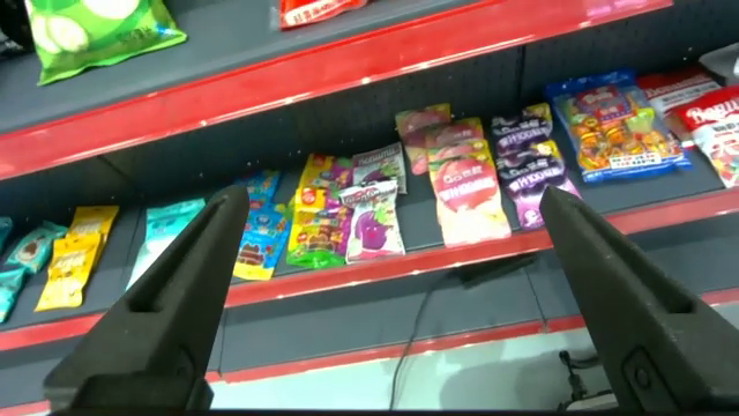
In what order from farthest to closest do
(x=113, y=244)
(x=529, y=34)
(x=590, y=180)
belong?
1. (x=113, y=244)
2. (x=590, y=180)
3. (x=529, y=34)

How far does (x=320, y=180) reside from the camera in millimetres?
747

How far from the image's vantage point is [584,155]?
0.64 meters

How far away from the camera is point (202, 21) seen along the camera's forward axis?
402mm

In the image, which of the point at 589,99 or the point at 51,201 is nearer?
the point at 589,99

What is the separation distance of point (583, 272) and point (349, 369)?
981mm

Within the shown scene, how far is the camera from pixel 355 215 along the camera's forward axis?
0.68 m

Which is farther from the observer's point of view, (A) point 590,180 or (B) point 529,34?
(A) point 590,180

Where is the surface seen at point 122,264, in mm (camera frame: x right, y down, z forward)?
(-482, 92, 736)

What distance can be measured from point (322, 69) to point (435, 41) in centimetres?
9.9

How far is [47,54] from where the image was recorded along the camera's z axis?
0.38 metres

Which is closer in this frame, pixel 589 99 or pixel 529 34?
pixel 529 34

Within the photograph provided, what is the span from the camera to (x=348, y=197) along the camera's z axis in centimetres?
70.4

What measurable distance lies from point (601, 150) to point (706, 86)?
0.795 feet

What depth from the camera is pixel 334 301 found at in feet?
3.35

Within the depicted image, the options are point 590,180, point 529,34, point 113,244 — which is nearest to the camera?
point 529,34

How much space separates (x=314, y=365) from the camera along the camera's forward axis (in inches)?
38.19

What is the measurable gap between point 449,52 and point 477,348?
827 mm

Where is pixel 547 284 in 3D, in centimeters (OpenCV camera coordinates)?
(44.5, 17.0, 94.3)

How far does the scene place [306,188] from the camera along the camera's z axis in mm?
737

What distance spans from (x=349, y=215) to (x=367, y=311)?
0.39 m

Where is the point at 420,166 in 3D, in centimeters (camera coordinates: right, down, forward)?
(9.9, -9.5, 72.7)

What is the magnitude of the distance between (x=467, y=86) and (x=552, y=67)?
159 millimetres
